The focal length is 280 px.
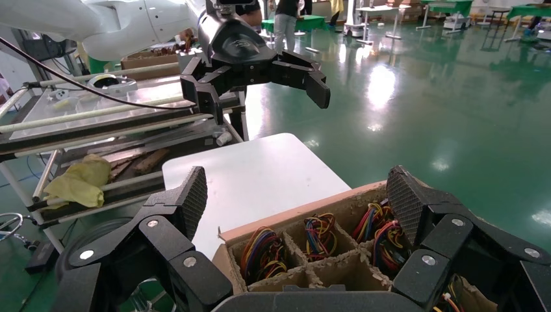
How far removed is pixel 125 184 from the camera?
1.440 metres

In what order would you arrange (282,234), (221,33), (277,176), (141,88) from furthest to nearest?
(141,88) → (277,176) → (282,234) → (221,33)

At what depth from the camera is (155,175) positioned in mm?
1501

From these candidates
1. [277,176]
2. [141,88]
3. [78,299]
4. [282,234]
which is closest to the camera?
[78,299]

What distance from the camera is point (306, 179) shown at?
101.0cm

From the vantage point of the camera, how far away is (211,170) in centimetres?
106.8

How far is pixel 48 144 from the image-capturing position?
1.157m

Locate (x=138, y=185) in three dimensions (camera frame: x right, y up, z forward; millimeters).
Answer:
(-727, -137, 1474)

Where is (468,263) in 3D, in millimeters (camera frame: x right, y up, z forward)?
(65, -36, 96)

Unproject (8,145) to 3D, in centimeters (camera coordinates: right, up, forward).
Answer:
(-104.2, 5.5, 109.0)

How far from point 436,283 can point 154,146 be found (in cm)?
187.0

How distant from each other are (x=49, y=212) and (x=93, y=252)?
1.612 metres

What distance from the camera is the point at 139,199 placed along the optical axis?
1.442 metres

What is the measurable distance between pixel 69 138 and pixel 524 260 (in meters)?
1.466

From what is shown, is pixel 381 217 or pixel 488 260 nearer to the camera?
pixel 488 260

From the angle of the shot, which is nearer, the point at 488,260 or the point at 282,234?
the point at 488,260

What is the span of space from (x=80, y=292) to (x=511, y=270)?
0.124m

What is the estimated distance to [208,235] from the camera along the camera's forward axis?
2.615 feet

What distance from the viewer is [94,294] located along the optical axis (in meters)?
0.073

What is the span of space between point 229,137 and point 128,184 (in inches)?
25.59

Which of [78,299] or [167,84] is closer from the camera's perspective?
[78,299]

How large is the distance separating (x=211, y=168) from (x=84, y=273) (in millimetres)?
1025

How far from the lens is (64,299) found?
71 millimetres
